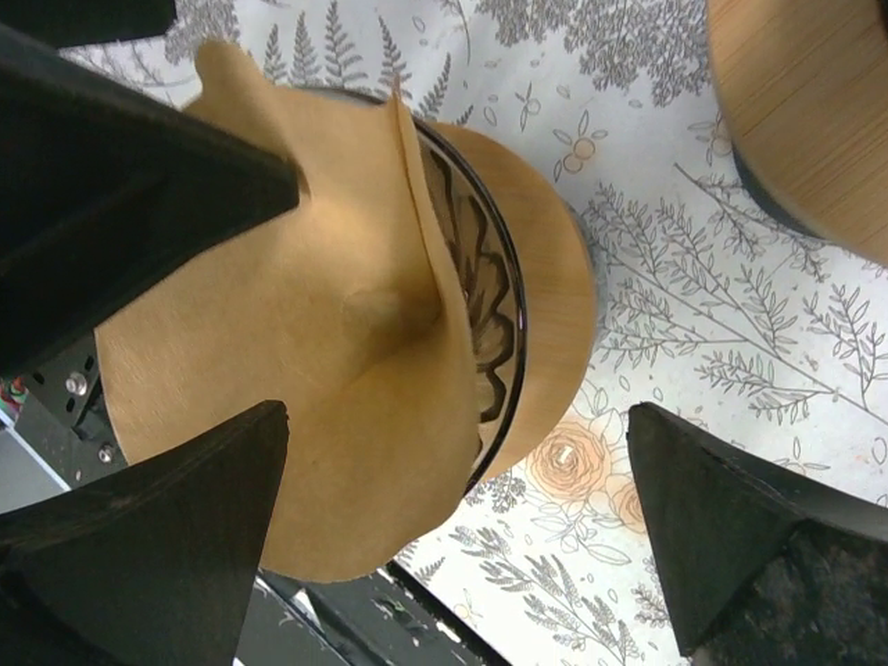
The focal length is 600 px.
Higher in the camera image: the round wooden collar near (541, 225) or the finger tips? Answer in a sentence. In the camera image, the round wooden collar near (541, 225) appears higher than the finger tips.
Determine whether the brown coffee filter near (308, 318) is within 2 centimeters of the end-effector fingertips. no
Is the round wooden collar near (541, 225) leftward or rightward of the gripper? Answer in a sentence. With the gripper as reference, the round wooden collar near (541, 225) sits to the right.
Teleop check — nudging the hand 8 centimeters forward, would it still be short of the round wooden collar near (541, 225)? no
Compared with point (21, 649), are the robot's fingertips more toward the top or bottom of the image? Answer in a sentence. The robot's fingertips are nearer the top of the image than point (21, 649).
